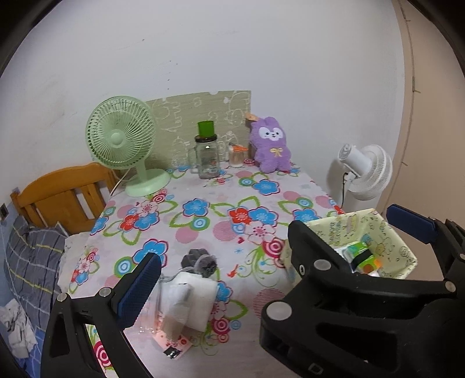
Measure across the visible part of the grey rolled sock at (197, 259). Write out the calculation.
Real size ≈ 5.9 cm
Endpoints: (185, 254), (216, 268)
Size in pixels = √((216 − 185)² + (268 − 254)²) = 34 px
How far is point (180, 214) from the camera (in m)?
0.443
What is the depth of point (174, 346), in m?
0.186
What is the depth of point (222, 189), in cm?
53.2
